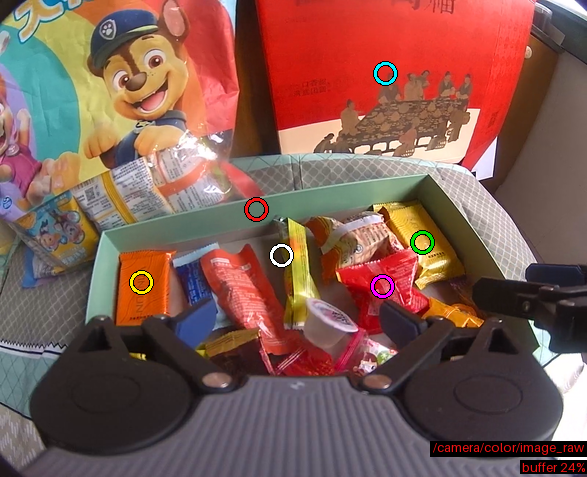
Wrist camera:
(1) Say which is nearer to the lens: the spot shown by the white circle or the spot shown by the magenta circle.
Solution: spot shown by the magenta circle
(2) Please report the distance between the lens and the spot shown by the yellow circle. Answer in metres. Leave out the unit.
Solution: 0.238
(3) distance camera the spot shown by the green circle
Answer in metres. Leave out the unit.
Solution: 0.275
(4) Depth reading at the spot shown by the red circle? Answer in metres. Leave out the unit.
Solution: 0.275
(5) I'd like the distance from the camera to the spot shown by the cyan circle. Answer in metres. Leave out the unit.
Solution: 0.289
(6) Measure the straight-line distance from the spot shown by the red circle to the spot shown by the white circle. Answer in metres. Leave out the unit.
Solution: 0.054
